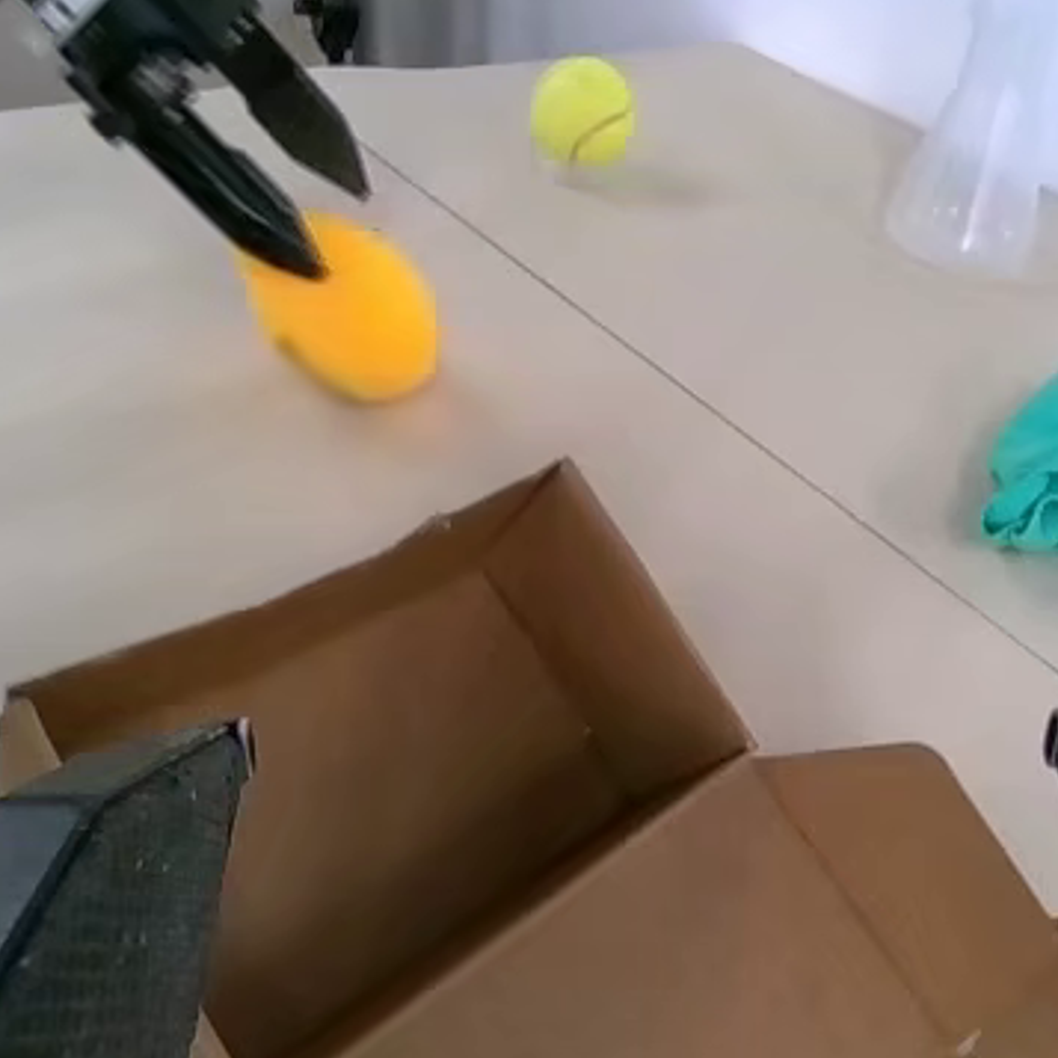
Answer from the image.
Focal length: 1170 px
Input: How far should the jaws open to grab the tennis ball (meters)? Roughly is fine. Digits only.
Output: 0.06
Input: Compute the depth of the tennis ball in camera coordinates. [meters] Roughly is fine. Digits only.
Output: 0.62
